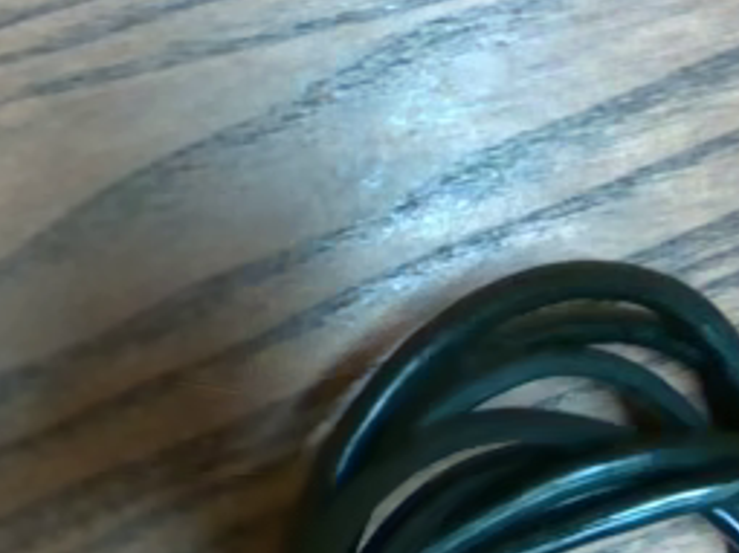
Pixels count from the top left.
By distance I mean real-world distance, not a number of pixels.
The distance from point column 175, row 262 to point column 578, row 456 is 6 cm.
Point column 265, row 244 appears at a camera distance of 13 cm.
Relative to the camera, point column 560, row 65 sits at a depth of 14 cm.
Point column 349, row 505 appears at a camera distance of 12 cm.
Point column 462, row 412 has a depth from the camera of 13 cm.
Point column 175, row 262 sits 13 cm from the camera.
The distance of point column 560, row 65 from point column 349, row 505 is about 7 cm.
